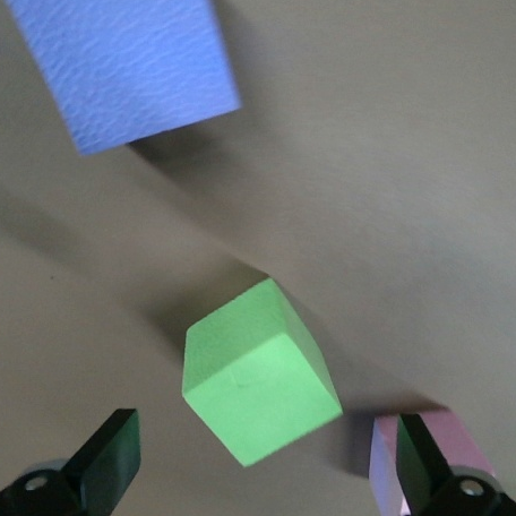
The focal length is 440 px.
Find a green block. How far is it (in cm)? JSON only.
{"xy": [256, 379], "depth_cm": 21.0}
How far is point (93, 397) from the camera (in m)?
0.270
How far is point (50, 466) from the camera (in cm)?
28.7
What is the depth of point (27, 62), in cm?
19.5
